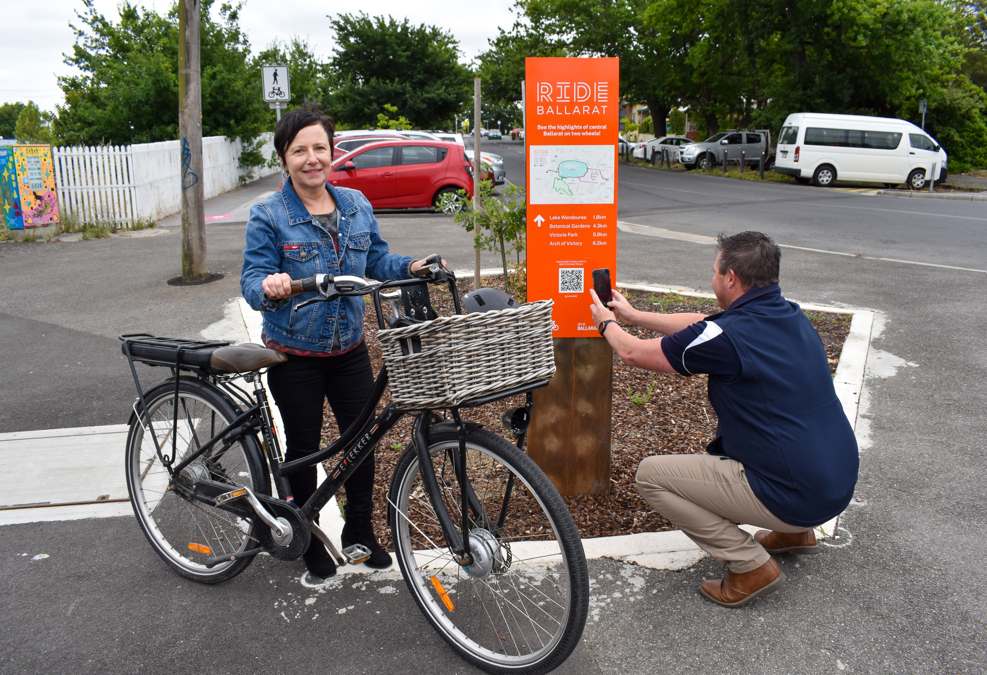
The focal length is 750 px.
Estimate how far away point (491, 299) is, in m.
2.338
